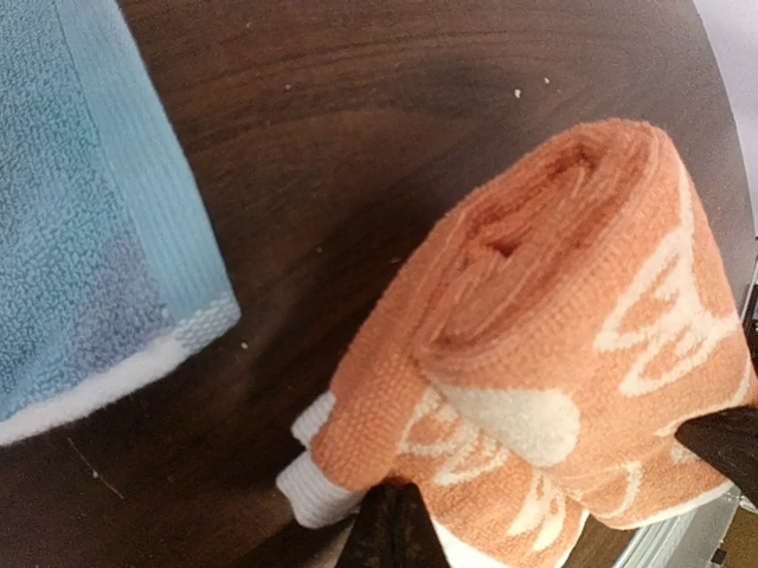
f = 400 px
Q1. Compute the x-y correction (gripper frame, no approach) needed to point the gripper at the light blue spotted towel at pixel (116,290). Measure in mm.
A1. In the wrist camera view, aligning the jaws with the light blue spotted towel at pixel (116,290) takes a move of 51 mm left and 62 mm up.

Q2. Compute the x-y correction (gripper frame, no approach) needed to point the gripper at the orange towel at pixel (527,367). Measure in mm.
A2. In the wrist camera view, aligning the jaws with the orange towel at pixel (527,367) takes a move of 22 mm right and 50 mm up.

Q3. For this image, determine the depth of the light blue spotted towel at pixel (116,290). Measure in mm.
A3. The range from the camera to the light blue spotted towel at pixel (116,290) is 62 mm.

